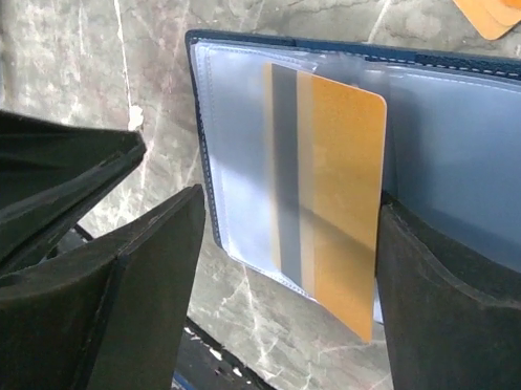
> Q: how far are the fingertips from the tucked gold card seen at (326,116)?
3 cm.
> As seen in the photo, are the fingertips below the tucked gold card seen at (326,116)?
Yes.
